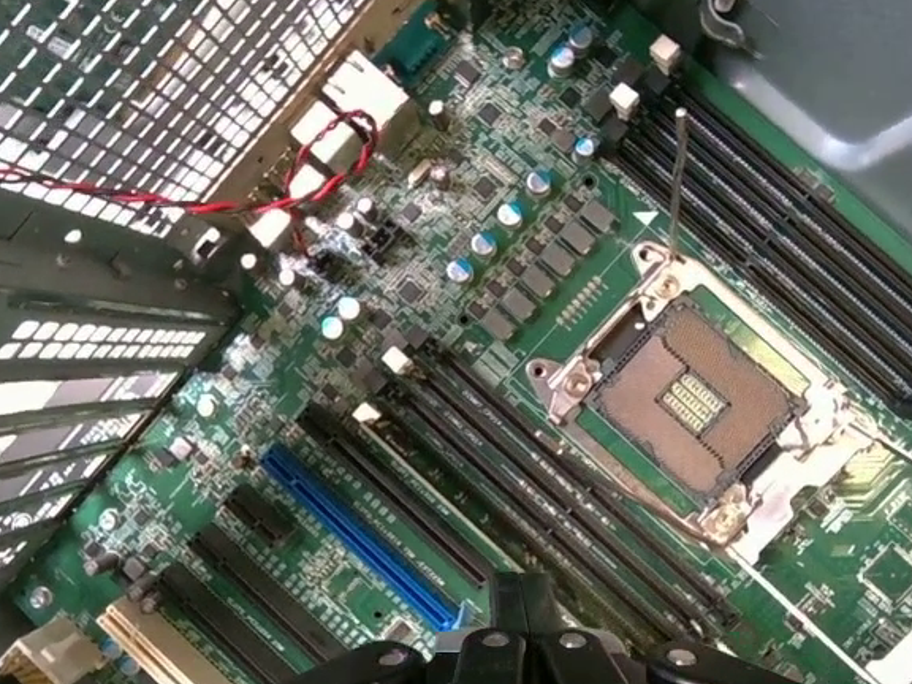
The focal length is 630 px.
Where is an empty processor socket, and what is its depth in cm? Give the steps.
Pixel: (699, 398)
Edges: (632, 346), (757, 460)
Size in the image = √((757 - 632)² + (460 - 346)²) = 169 px
Physical size ≈ 5.9 cm
Depth = focal length · physical size / size in the image = 630 · 5.9 / 169 = 22.0 cm
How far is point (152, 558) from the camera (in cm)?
23.6
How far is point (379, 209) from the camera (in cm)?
22.9
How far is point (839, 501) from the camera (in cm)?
21.8
